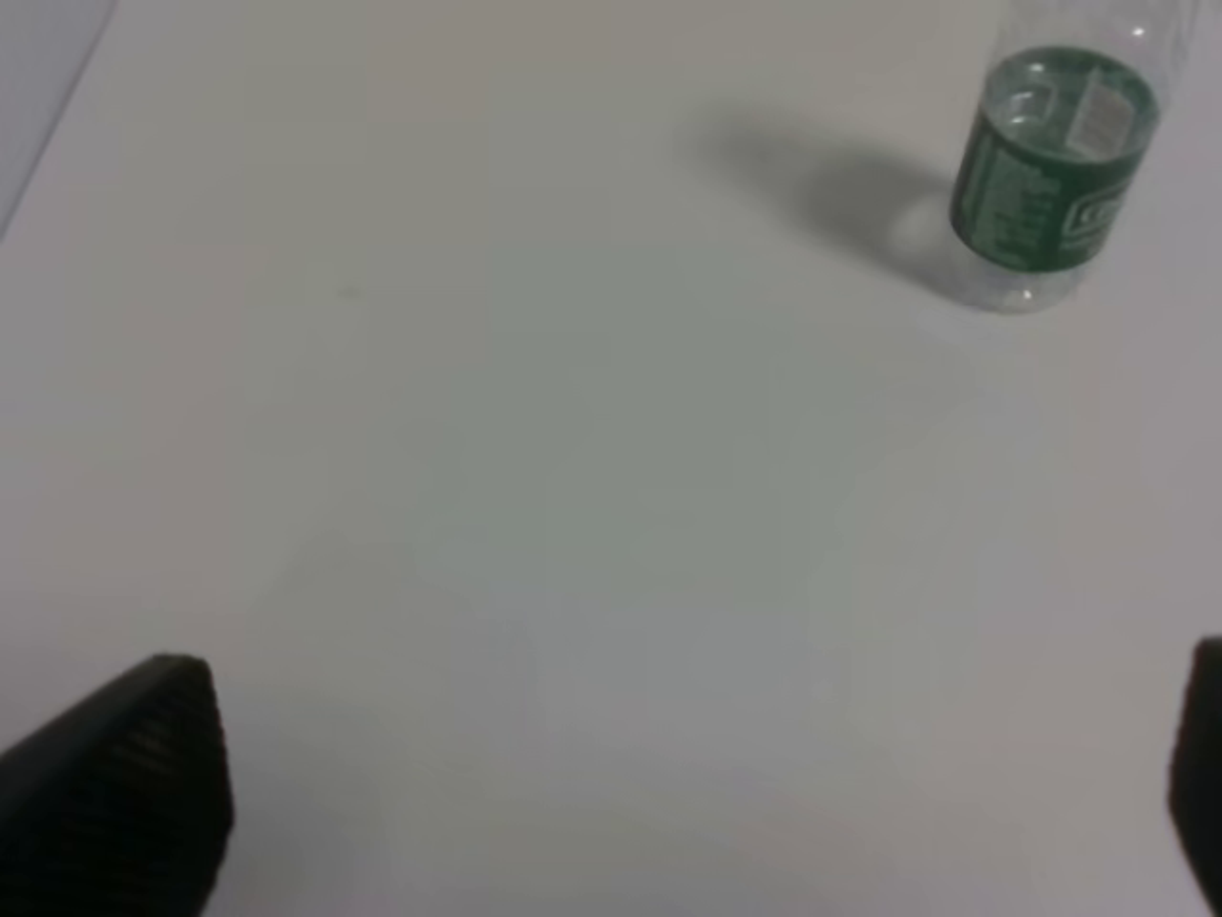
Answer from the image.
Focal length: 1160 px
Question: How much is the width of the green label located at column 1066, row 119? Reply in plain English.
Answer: In reality, the green label located at column 1066, row 119 is 55 mm wide.

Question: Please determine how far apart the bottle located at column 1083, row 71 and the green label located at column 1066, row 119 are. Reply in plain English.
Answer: Straight-line distance, the bottle located at column 1083, row 71 to the green label located at column 1066, row 119: 15 mm.

